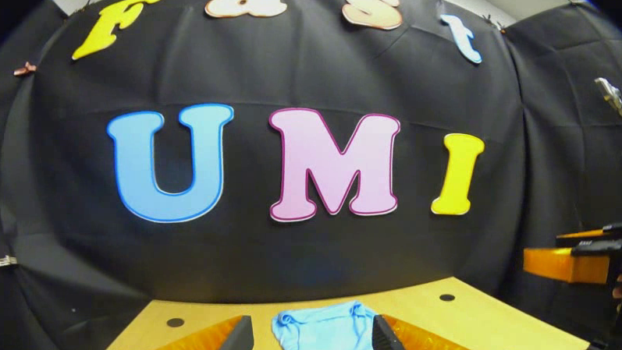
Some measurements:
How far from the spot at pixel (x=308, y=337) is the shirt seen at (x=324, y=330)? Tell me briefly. About 4.7 cm, straight-line.
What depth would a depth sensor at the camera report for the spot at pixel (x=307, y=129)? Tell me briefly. About 62.8 cm from the camera.
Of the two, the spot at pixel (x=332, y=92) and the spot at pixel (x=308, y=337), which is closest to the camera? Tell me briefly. The spot at pixel (x=308, y=337) is the nearer one.
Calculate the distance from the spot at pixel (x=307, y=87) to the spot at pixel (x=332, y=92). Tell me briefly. Roughly 7.0 cm in a straight line.
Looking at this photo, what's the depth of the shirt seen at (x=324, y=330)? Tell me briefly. 51.0 cm or so.
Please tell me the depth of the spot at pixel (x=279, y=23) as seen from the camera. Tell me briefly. Looks like 62.2 cm.
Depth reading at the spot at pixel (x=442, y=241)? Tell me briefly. 74.7 cm or so.
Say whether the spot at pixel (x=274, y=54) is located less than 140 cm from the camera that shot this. yes
